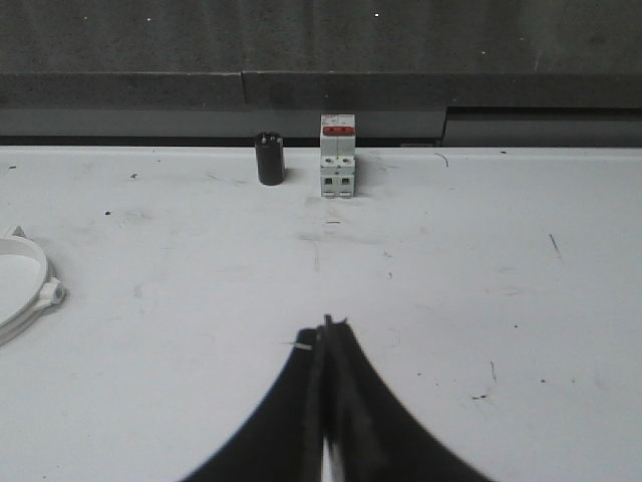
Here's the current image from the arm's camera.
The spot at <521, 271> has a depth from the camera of 440 mm.
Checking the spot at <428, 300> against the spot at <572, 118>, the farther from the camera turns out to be the spot at <572, 118>.
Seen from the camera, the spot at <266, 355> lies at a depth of 382 mm.
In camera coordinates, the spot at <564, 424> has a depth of 339 mm.
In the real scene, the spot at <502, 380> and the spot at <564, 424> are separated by 47 mm, point to point.
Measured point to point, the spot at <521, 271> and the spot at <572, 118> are 225 mm apart.
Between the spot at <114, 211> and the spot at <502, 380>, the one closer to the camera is the spot at <502, 380>.
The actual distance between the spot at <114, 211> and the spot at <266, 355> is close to 242 mm.
